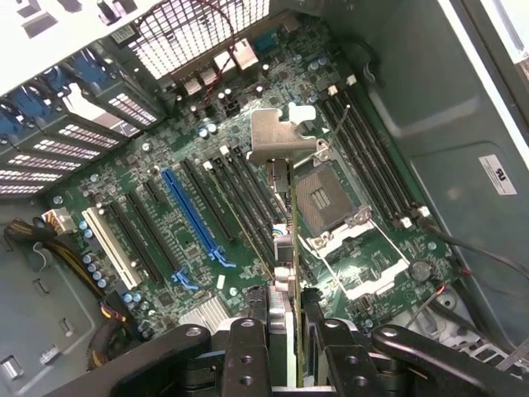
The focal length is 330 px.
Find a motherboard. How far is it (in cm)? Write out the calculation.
Pixel: (177, 217)
Endpoints: (124, 300), (390, 139)
Apparent span = √((390 − 124)² + (300 − 139)²) = 311 px
Real span ≈ 30.6 cm
Distance = focal length × real span ÷ apparent span = 330 × 30.6 ÷ 311 = 32.5 cm
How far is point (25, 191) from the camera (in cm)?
28.6
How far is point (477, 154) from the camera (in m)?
0.224
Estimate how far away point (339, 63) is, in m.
0.318
